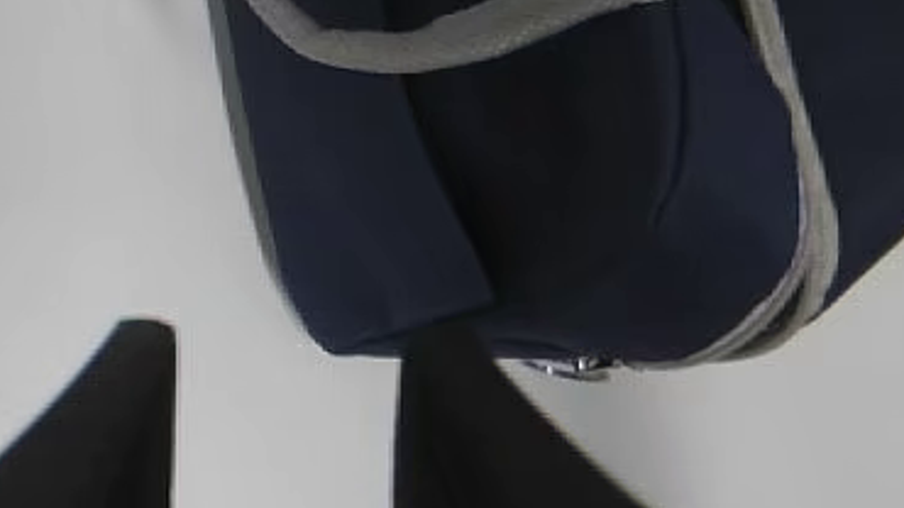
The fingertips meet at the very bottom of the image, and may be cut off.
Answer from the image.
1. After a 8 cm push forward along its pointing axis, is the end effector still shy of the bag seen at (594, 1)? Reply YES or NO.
YES
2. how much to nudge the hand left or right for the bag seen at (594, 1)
right: 7.2 cm
